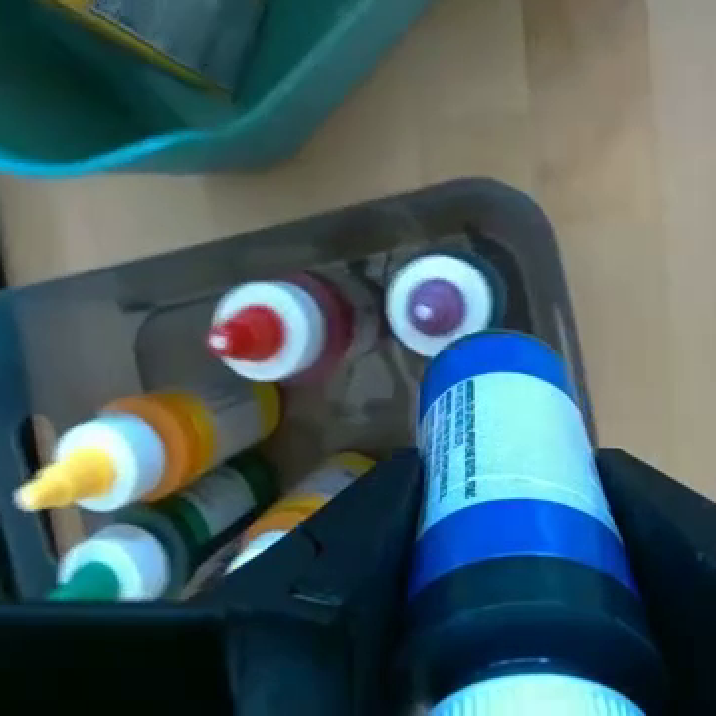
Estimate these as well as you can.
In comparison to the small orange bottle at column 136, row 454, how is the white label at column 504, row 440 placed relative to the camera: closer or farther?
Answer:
Closer
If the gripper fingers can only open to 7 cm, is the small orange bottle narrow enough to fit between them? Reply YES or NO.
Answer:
YES
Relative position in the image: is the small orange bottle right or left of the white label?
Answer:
Left
